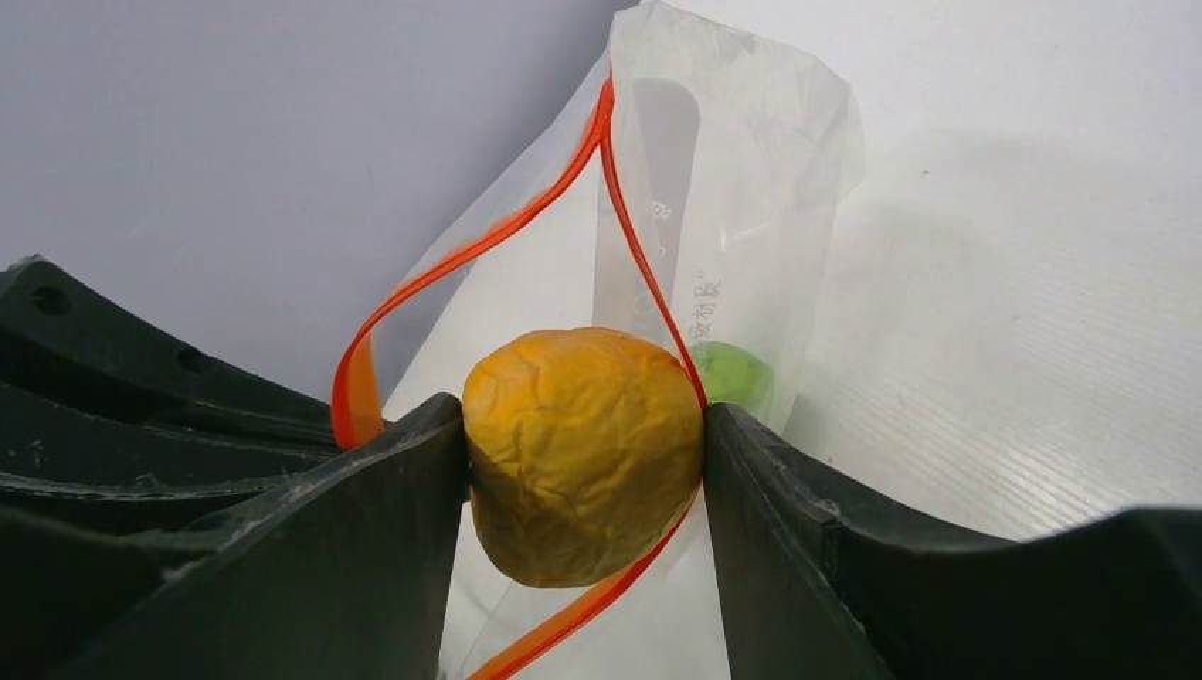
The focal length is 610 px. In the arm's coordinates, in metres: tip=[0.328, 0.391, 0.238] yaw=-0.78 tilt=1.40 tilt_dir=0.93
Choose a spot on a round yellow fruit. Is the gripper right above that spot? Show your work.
Round yellow fruit: pixel (581, 411)
Spot straight below the gripper: (586, 412)
Error right in the picture ~ 0.018 m
Error up in the picture ~ -0.011 m
Picture right, in the arm's axes = (cos(yaw), sin(yaw)) = (cos(-0.78), sin(-0.78)) = (0.711, -0.703)
Picture up, in the arm's axes = (-sin(yaw), cos(yaw)) = (0.703, 0.711)
Move = error right * picture right + error up * picture up = 0.018 * (0.711, -0.703) + (-0.011) * (0.703, 0.711) = (0.005, -0.020) m
Target = tip + move = (0.328, 0.391) + (0.005, -0.020) = (0.333, 0.371) m
Distance to move = sqrt(0.005**2 + (-0.020)**2) = 0.021 m
Lined up (within 0.02 m)? 0.021 >= 0.02, so no
